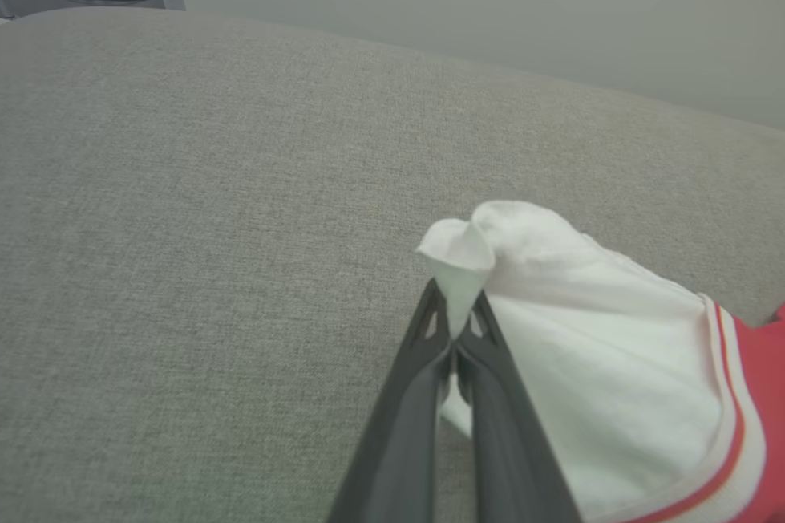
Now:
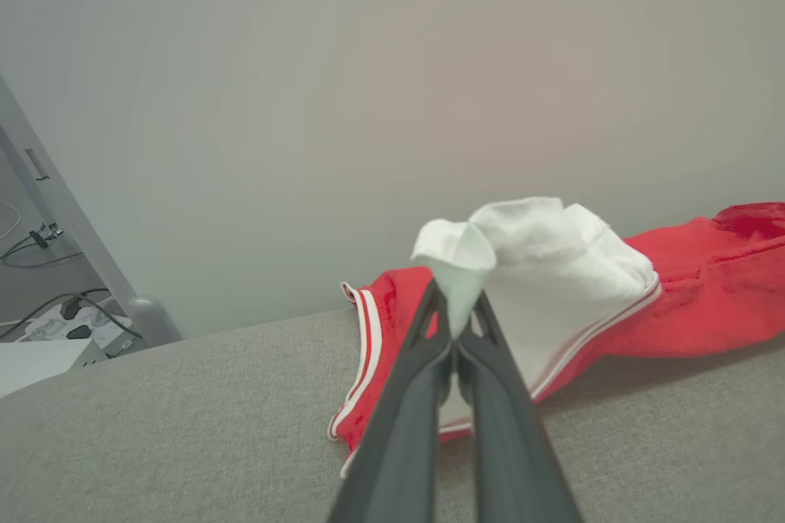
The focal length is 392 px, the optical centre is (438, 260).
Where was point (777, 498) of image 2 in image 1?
[666, 201]
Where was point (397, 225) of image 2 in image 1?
[441, 20]
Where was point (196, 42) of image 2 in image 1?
out of view
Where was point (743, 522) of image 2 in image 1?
[635, 199]
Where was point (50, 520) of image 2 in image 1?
[129, 54]
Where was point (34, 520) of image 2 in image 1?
[115, 52]
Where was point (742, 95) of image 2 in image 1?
out of view
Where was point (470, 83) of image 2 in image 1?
out of view
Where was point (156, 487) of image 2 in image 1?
[216, 58]
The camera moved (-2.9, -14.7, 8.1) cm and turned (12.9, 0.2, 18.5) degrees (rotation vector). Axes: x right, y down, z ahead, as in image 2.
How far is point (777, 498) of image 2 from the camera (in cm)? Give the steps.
Match in image 1: (666, 201)
Lens distortion: too large to triangulate
Estimated depth ≈ 18.7 cm
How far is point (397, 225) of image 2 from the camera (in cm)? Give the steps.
Match in image 1: (441, 20)
Lens distortion: small
Corrected for the turn = (441, 20) rotated by (-12.9, -0.2, -18.5) degrees = (384, 137)
Shift in y = 137 - 225 = -88 px
Pixels from centre = 137 - 260 = -123 px
Depth = (focal length · move down - pixels from centre · move ahead) / shift = (392 · (-14.7) - (-123) · 8.1) / (-88) = (-5762.4 - (-996.3)) / (-88) = -4766.1 / (-88) = 54.2 cm
